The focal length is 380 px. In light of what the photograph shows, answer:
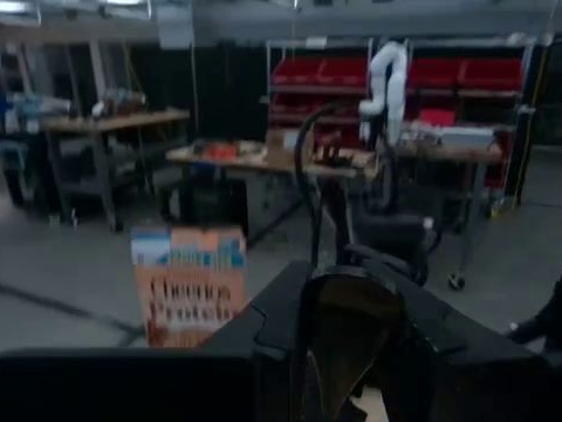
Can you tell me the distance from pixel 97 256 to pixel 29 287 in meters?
0.557

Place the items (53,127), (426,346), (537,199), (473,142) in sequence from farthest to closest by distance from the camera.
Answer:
1. (537,199)
2. (53,127)
3. (473,142)
4. (426,346)

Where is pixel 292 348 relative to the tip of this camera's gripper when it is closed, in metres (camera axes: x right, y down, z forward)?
(-0.016, 0.003, -0.046)

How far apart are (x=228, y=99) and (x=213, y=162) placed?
1.892 meters

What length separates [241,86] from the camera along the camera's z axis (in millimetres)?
4768

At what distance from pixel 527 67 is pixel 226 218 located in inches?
136.75

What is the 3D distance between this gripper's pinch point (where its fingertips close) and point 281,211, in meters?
4.126

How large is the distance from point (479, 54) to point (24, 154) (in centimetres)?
476.7

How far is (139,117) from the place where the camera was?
13.231 feet

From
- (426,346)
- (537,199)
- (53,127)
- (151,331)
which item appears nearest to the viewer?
(426,346)

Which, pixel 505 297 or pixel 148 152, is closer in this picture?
pixel 505 297

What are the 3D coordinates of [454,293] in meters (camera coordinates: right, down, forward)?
(1.235, 0.587, 2.595)

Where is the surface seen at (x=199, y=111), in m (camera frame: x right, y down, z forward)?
(-1.028, -1.261, 4.935)

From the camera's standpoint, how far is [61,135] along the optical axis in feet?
12.359

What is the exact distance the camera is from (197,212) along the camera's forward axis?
329.4 cm

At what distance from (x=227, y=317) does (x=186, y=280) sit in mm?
101

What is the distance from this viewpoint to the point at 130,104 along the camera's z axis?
418.9 cm

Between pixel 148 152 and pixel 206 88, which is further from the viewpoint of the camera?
pixel 206 88

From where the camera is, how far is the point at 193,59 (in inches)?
188.62

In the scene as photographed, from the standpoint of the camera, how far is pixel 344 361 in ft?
0.298

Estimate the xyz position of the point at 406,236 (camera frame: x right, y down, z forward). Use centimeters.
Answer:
(12.6, 2.5, 37.0)

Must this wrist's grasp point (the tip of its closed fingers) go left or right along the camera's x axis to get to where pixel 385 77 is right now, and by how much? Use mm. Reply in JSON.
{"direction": "right", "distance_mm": 676}

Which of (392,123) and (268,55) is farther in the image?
(268,55)

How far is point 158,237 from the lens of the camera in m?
0.674

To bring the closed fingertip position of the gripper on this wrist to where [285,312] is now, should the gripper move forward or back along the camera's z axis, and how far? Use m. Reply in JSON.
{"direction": "back", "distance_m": 0.035}

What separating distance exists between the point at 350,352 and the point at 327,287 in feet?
0.058

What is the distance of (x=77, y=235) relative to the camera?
145.78 inches
